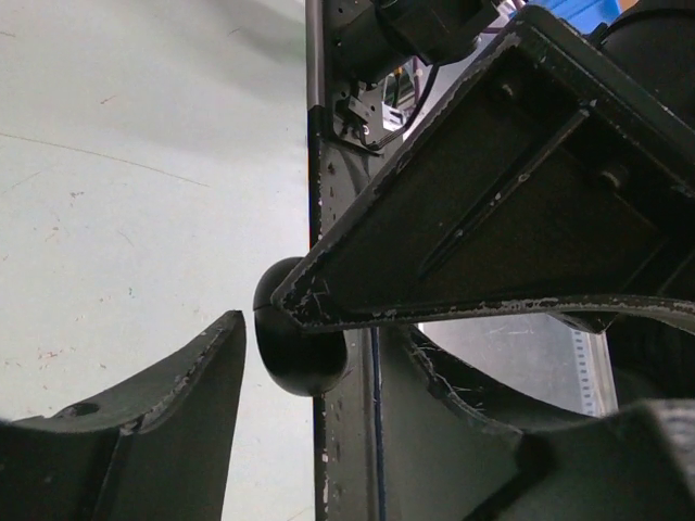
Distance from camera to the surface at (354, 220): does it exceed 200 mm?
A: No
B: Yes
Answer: A
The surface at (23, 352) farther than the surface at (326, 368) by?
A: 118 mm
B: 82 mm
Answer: A
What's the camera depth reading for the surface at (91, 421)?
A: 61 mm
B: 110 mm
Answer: A
